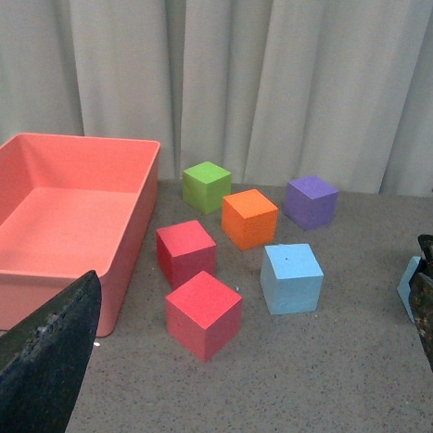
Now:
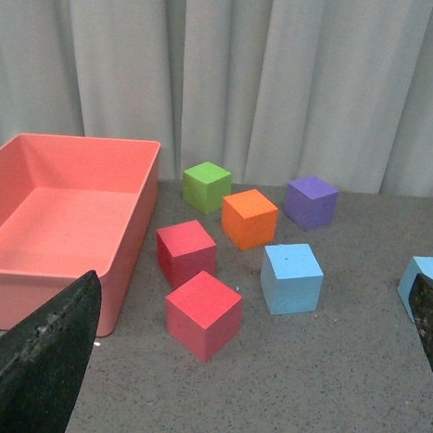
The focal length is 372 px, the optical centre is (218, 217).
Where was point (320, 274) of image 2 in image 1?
[320, 274]
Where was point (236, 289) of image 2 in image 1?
[236, 289]
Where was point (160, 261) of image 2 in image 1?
[160, 260]
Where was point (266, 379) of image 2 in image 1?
[266, 380]
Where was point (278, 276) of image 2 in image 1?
[278, 276]
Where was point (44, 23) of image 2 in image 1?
[43, 22]
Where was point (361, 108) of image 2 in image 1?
[361, 108]
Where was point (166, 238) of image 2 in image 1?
[166, 238]
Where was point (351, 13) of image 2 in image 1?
[352, 12]
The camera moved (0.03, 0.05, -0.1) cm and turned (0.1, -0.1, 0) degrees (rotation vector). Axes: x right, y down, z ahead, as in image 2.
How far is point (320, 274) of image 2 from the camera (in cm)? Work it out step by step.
In image 1: (320, 274)
Lens distortion: small
Without the rotation = (320, 274) rotated by (-0.1, 0.1, 0) degrees = (321, 275)
Shift in x = 321 − 320 = 1 px, too small to triangulate
Depth ≈ 42.6 cm
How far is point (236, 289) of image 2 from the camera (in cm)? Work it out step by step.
In image 1: (236, 289)
Lens distortion: small
Without the rotation = (236, 289) rotated by (-0.1, 0.1, 0) degrees = (237, 290)
Shift in x = 237 − 236 = 1 px, too small to triangulate
Depth ≈ 48.3 cm
